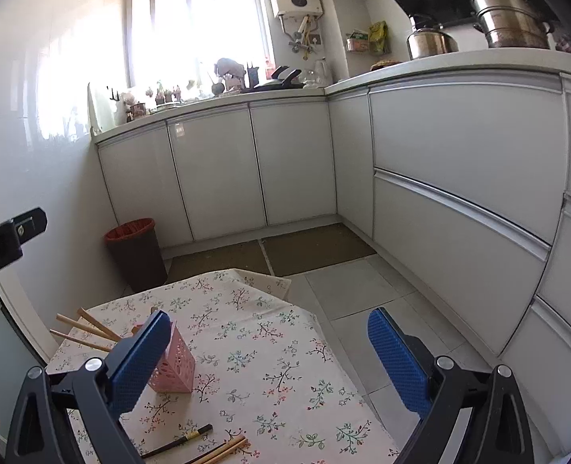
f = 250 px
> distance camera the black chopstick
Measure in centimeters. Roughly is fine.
22
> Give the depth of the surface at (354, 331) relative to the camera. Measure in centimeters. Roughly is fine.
71
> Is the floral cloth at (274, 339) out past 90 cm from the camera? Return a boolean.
false
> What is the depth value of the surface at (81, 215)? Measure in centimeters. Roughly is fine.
77
